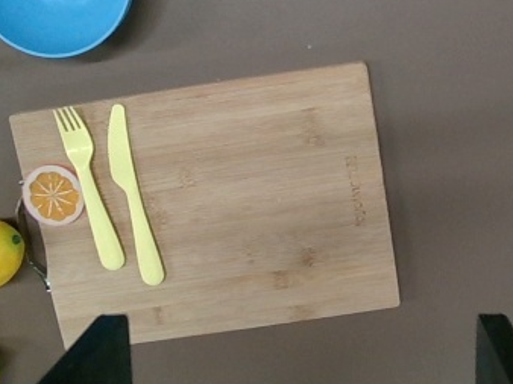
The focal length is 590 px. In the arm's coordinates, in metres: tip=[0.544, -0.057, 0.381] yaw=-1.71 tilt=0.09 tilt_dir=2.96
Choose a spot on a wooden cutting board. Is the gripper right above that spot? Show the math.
Wooden cutting board: pixel (261, 178)
Going straight down, the gripper lands at: (332, 99)
Gap right in the image ≈ -0.067 m
Gap up in the image ≈ -0.072 m
Image right, in the arm's axes = (cos(yaw), sin(yaw)) = (cos(-1.71), sin(-1.71)) = (-0.139, -0.990)
Image up, in the arm's axes = (-sin(yaw), cos(yaw)) = (0.990, -0.139)
Move = gap right * image right + gap up * image up = -0.067 * (-0.139, -0.990) + (-0.072) * (0.990, -0.139) = (-0.062, 0.076) m
Goal = tip + move = (0.544, -0.057) + (-0.062, 0.076) = (0.482, 0.019) m
Distance to move = sqrt((-0.062)^2 + 0.076^2) = 0.098 m
Lined up (within 0.02 m)? 0.098 >= 0.02, so no
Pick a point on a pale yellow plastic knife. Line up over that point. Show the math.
Pale yellow plastic knife: pixel (119, 144)
Going straight down, the gripper lands at: (332, 99)
Gap right in the image ≈ -0.195 m
Gap up in the image ≈ -0.037 m
Image right, in the arm's axes = (cos(yaw), sin(yaw)) = (cos(-1.71), sin(-1.71)) = (-0.139, -0.990)
Image up, in the arm's axes = (-sin(yaw), cos(yaw)) = (0.990, -0.139)
Move = gap right * image right + gap up * image up = -0.195 * (-0.139, -0.990) + (-0.037) * (0.990, -0.139) = (-0.010, 0.198) m
Goal = tip + move = (0.544, -0.057) + (-0.010, 0.198) = (0.534, 0.141) m
Distance to move = sqrt((-0.010)^2 + 0.198^2) = 0.198 m
Already lined up (within 0.02 m)? 0.198 >= 0.02, so no
